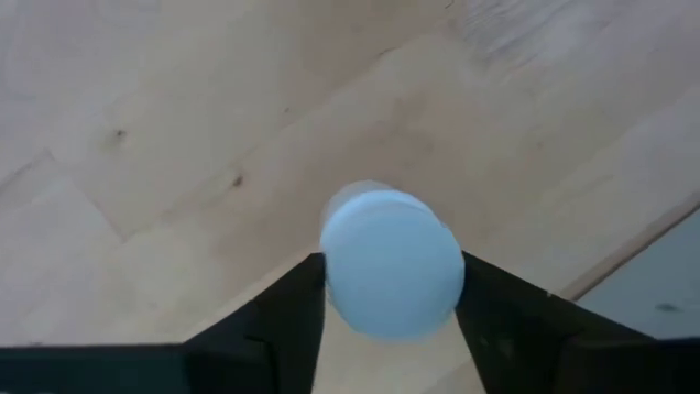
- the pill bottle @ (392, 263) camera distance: 9 cm
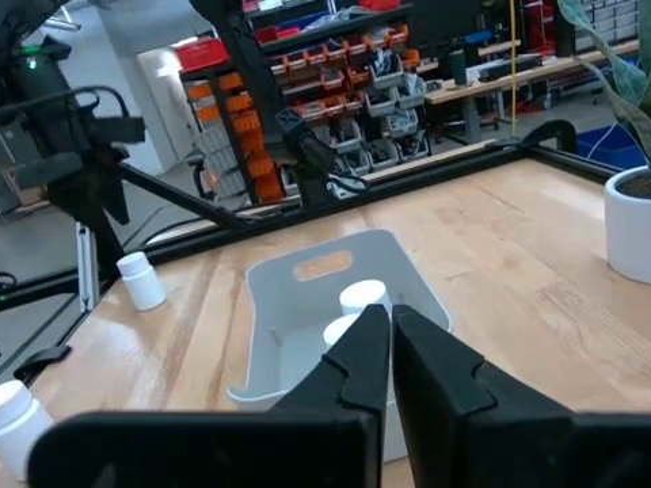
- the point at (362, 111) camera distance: 233 cm
